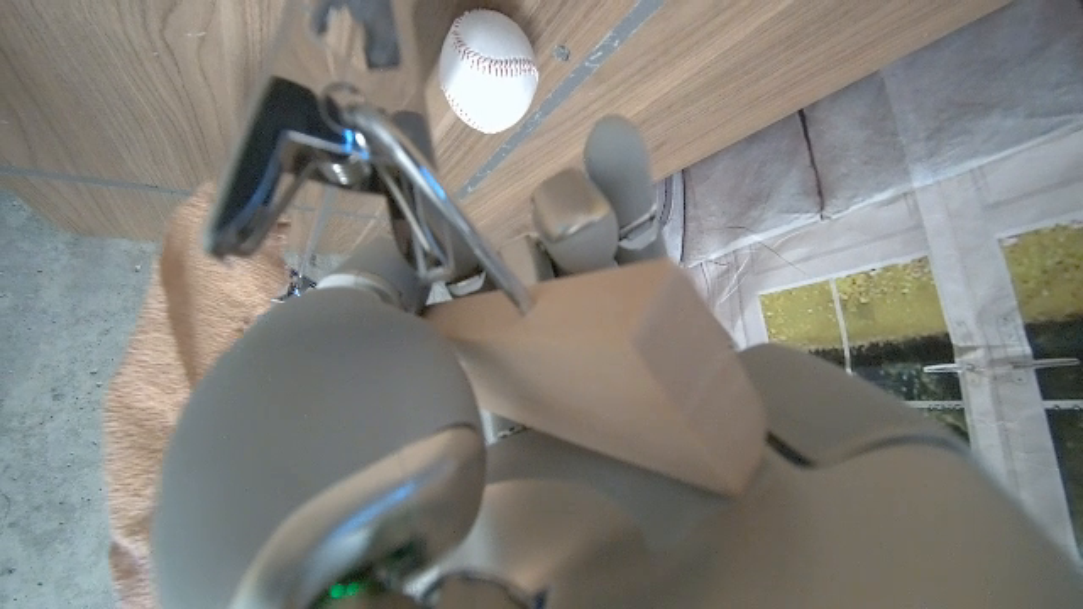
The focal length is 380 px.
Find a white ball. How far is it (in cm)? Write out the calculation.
Location: (486, 53)
Edges: (440, 71), (537, 71)
Span in the image = 537 - 440 = 97 px
True span ≈ 6.8 cm
Depth = focal length * true span / span in the image = 380 * 6.8 / 97 = 26.6 cm
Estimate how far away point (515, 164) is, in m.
0.492
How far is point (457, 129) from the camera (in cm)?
40.8
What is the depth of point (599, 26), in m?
0.296
